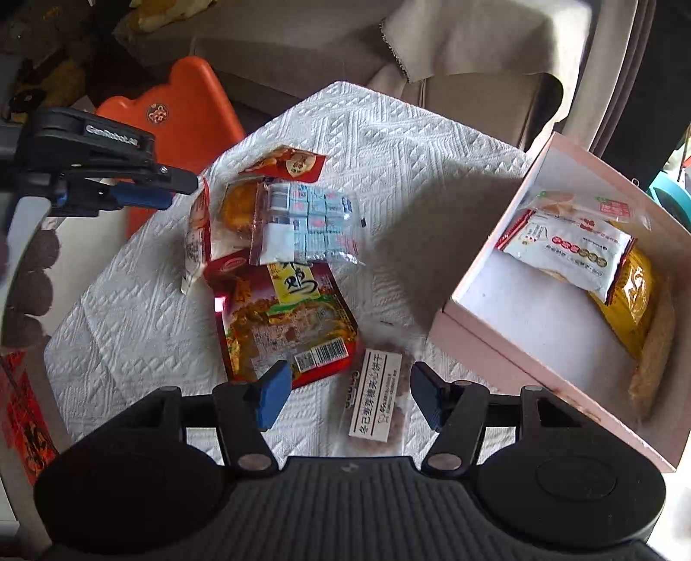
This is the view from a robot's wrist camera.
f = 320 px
The white packet seen at column 570, row 250 is at a depth of 20 cm.
The depth of the thin upright packet seen at column 196, row 235 is 22 cm.
Comparing the white-labelled biscuit pack seen at column 374, row 399 with the small red packet seen at column 289, row 163, the object at greater depth is the small red packet.
From the lens, the big red packet seen at column 282, row 315 is about 22 cm away.
Seen from the camera, the spot at column 376, row 55 lies at a depth of 58 cm.
Seen from the camera, the white tablecloth seen at column 388, row 143 lies at a depth of 31 cm.
